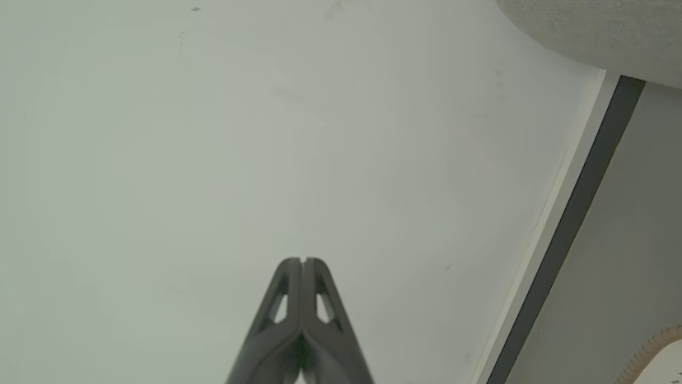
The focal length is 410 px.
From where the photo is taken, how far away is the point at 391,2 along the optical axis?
511 millimetres

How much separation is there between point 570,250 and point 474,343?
9.01 inches

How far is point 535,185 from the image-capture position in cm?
63.5

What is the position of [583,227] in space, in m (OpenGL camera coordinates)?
(0.377, -0.056, -0.662)

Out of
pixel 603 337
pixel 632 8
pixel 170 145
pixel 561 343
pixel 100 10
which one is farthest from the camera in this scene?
pixel 561 343

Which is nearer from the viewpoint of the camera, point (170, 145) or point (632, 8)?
point (632, 8)

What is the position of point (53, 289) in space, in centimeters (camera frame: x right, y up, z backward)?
(-45.1, -15.0, -57.9)

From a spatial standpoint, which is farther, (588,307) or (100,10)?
(588,307)

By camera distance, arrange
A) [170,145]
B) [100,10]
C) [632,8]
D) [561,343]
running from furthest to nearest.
[561,343] > [170,145] > [100,10] > [632,8]

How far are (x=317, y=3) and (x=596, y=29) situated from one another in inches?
12.42

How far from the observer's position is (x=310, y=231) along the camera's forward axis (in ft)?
1.989

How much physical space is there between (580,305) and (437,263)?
231 mm

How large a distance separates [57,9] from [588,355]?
33.46 inches

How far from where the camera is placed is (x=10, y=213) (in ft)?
1.726

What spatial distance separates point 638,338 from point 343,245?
1.367 feet

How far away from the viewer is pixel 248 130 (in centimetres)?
53.8

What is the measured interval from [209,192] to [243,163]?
0.065 m

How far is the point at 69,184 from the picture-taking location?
0.527 m

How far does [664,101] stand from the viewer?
22.03 inches

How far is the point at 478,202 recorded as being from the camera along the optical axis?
0.630m

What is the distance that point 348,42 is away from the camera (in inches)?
20.47

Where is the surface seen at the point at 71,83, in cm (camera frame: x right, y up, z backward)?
(-33.2, 13.4, -48.4)
